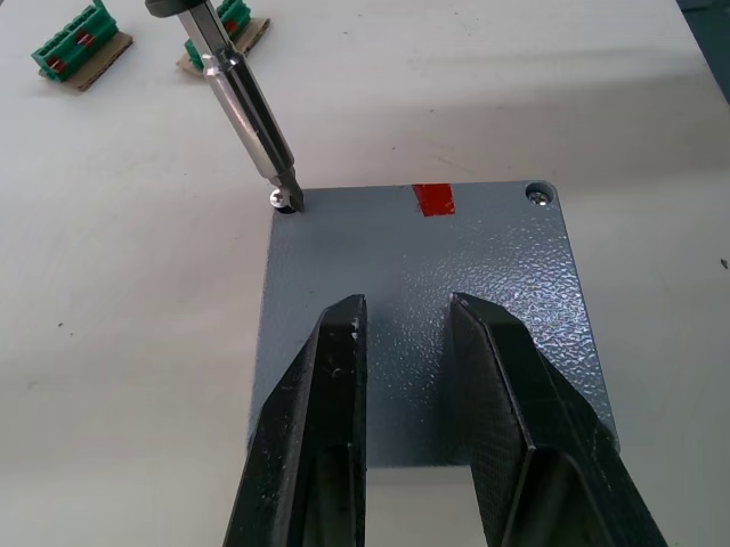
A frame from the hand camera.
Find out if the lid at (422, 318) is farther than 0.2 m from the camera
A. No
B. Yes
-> A. No
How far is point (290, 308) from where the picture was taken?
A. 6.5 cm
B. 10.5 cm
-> B. 10.5 cm
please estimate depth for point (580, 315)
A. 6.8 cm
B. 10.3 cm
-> B. 10.3 cm
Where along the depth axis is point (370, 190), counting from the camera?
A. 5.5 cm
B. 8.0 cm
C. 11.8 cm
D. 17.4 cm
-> C. 11.8 cm
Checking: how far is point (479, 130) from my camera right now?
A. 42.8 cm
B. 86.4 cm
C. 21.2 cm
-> C. 21.2 cm
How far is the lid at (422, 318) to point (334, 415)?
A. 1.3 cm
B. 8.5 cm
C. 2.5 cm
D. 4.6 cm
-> D. 4.6 cm
